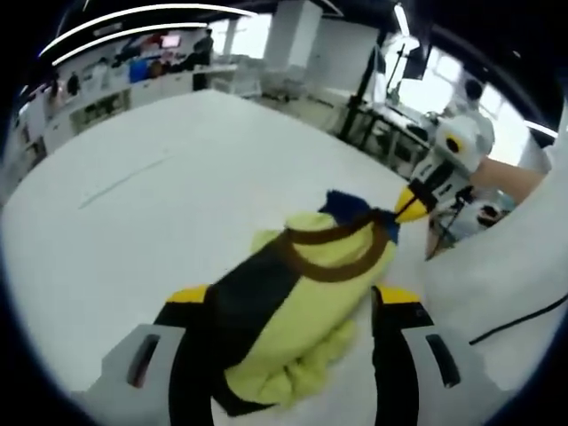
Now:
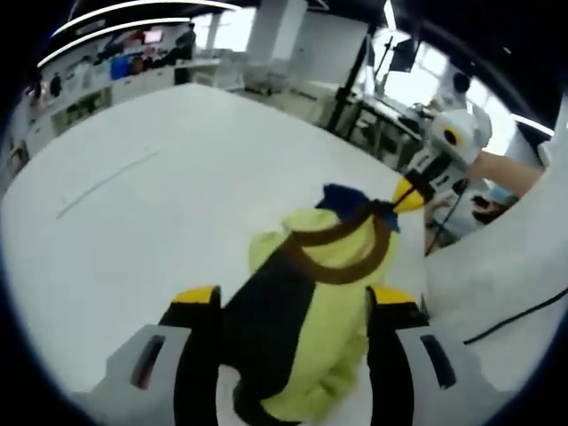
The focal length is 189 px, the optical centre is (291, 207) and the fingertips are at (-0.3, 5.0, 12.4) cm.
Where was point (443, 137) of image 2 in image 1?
[445, 145]
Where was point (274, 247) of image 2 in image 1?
[266, 242]
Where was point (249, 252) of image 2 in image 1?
[252, 247]
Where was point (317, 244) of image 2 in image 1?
[310, 243]
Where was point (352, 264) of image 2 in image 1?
[342, 265]
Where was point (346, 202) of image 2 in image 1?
[347, 208]
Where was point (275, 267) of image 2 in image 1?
[263, 261]
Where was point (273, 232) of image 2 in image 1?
[274, 231]
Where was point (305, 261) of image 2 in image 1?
[295, 257]
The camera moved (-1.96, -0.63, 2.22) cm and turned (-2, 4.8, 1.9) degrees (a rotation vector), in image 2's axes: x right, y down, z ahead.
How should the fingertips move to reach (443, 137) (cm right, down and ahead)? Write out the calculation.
Same point in image 1: (445, 145)
Lens distortion: too large to triangulate
Depth ≈ 17.7 cm
Right of the camera ≈ 20.1 cm
Down from the camera ≈ -9.4 cm
Offset = (right, down, depth) - fingertips = (20.1, -9.4, 17.7) - (-0.3, 5.0, 12.4) = (20.4, -14.4, 5.3) cm
Would closing now pinch that exact spot? no
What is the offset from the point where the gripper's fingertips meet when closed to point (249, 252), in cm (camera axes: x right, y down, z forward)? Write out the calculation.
Same point in image 1: (252, 247)
Lens distortion: small
Without the rotation = (252, 247) rotated by (2, -4.8, -1.9) degrees = (237, 242)
Parallax in x = 237 - 249 = -12 px
Pixels from centre = 237 - 291 = -54 px
Depth = (focal length · move right - pixels from centre · move ahead) / parallax = (189 · (-1.96) - (-54) · 2.22) / (-12) = (-370.44 - (-119.88)) / (-12) = -250.56 / (-12) = 20.9 cm
Right of the camera ≈ -4.8 cm
Down from the camera ≈ 5.1 cm
Offset = (right, down, depth) - fingertips = (-4.8, 5.1, 20.9) - (-0.3, 5.0, 12.4) = (-4.5, 0.1, 8.5) cm
Would closing now pinch that exact spot? no
